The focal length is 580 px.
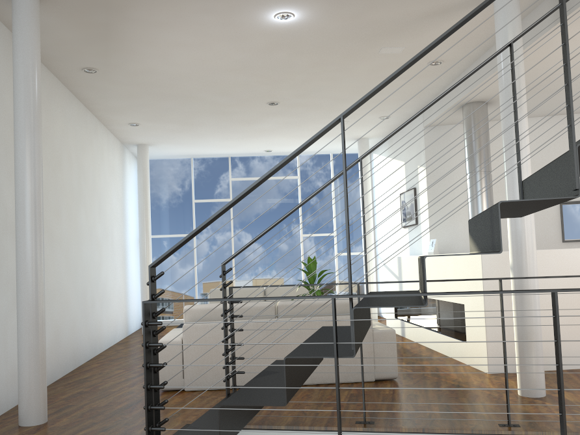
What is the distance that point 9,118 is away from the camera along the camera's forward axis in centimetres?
366

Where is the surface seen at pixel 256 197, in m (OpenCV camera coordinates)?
(-0.49, -0.28, 8.43)

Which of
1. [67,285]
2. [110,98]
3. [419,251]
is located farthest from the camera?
[419,251]

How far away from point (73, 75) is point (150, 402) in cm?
340

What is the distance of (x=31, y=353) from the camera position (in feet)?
10.1

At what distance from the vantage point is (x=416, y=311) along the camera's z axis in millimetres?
5646

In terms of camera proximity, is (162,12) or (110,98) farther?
(110,98)

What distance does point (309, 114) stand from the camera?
20.5ft

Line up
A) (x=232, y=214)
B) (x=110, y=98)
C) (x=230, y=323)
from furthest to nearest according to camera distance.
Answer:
(x=232, y=214)
(x=110, y=98)
(x=230, y=323)

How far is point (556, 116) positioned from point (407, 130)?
156 cm

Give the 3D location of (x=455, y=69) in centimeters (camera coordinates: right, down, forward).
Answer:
(140, -126, 496)

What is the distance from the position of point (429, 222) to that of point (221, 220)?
11.0 ft

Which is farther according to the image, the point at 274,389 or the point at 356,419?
the point at 356,419

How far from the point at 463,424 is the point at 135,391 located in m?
2.16

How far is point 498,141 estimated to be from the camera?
602 cm

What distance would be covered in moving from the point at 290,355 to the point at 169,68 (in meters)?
3.22

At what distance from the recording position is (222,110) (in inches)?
233

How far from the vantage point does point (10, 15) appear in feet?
11.5

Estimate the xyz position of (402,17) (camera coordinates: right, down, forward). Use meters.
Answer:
(0.74, -1.31, 3.84)

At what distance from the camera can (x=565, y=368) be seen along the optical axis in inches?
160

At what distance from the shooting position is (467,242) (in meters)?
6.00

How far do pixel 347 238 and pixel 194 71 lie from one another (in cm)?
313
